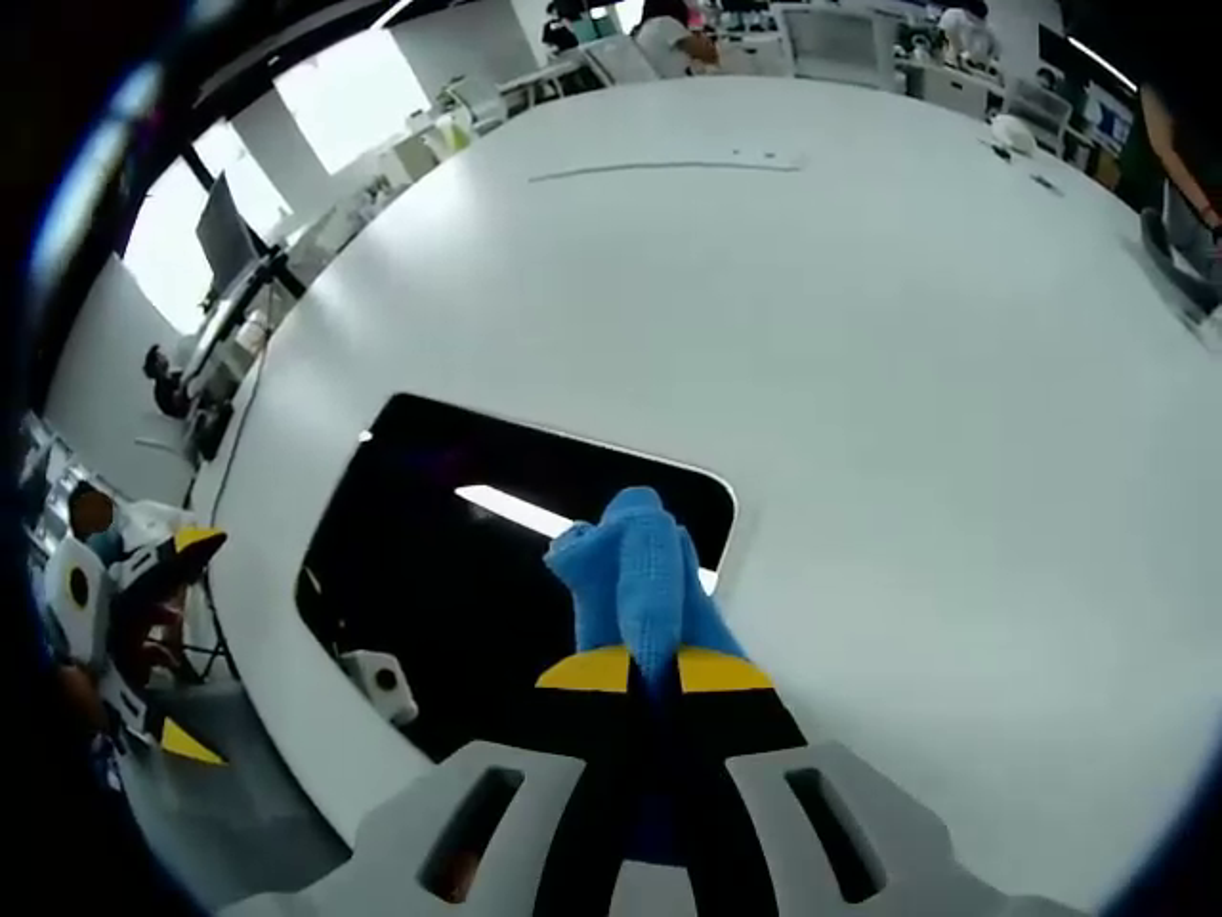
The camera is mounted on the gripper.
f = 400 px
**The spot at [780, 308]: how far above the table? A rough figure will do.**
0 inches.

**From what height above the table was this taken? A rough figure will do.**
6 inches.

